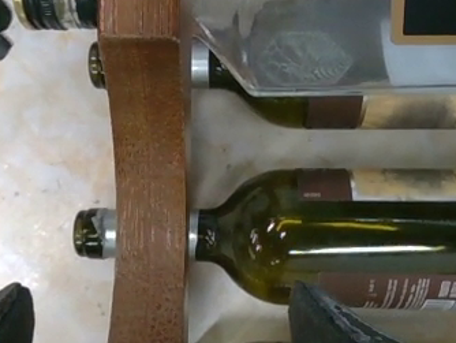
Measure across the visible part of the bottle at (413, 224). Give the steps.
Real size ≈ 6.9 cm
Endpoints: (413, 308), (414, 170)
Size in pixels = sqrt((414 - 413)^2 + (308 - 170)^2) = 138 px
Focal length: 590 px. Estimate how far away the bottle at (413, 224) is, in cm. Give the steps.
Depth = focal length * real size / size in pixels = 590 * 6.9 / 138 = 29.5 cm
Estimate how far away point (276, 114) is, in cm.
32.3
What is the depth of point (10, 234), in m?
0.368
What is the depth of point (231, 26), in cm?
19.4
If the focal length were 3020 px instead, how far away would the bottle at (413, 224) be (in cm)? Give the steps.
Depth = focal length * real size / size in pixels = 3020 * 6.9 / 138 = 151.0 cm
